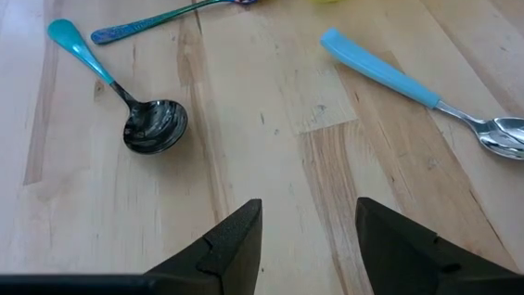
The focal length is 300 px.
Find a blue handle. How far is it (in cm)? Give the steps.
Location: (342, 48)
Opposite edges: (322, 35), (434, 107)
Size in pixels = sqrt((434 - 322)^2 + (107 - 35)^2) = 133 px
Actual size ≈ 8.7 cm
Distance = focal length * actual size / size in pixels = 300 * 8.7 / 133 = 19.6 cm
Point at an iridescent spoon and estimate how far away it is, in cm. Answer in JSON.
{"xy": [114, 31], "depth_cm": 24.7}
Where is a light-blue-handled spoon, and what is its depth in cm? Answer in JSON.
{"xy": [519, 139], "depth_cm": 16.1}
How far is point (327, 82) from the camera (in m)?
0.21
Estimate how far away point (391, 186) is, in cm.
16.9
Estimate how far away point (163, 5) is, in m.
0.26
